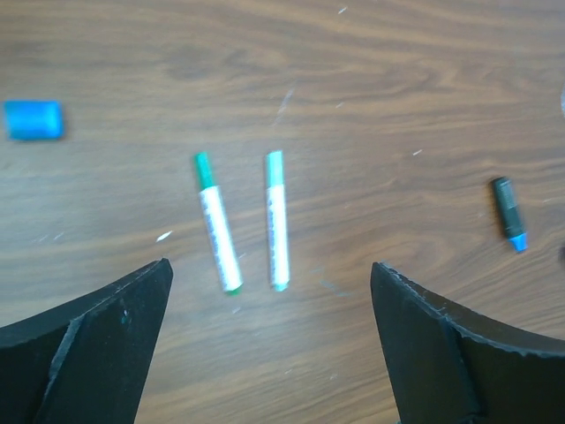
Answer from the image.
<question>Can the hand, opened 7 millimetres, get around the pen at (x=210, y=198)?
[a] Yes
[b] No</question>
<answer>b</answer>
<question>distance from camera to the pen at (x=210, y=198)?
[a] 592 millimetres
[b] 284 millimetres</question>
<answer>b</answer>
<question>How far away does the blue cap at (x=32, y=119) sit from the point where this was shot?
[a] 392 millimetres
[b] 232 millimetres</question>
<answer>b</answer>
<question>What distance separates the green cap at (x=200, y=159) from the camera?
[a] 150 millimetres
[b] 529 millimetres
[c] 282 millimetres</question>
<answer>c</answer>
